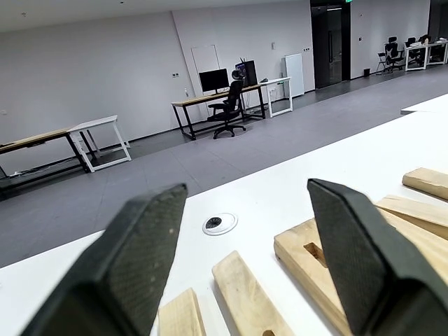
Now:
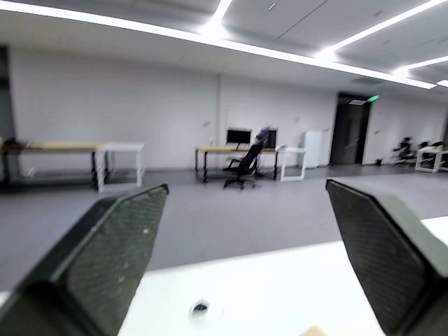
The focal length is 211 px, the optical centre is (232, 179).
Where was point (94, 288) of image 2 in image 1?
on the gripper
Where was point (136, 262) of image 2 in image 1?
on the gripper
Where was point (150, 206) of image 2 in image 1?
on the gripper
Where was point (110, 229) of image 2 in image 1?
on the gripper
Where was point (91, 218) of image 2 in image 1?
on the gripper
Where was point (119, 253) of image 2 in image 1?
on the gripper
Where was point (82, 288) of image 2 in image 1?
on the gripper
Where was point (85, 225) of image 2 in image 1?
on the gripper
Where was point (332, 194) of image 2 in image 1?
on the gripper
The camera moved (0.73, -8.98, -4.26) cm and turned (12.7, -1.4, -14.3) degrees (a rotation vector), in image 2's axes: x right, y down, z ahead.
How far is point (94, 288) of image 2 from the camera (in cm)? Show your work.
In image 1: it moves with the camera, so can't triangulate
Estimated depth: about 4.8 cm
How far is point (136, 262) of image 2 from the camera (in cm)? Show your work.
In image 1: it moves with the camera, so can't triangulate
Estimated depth: about 6.5 cm
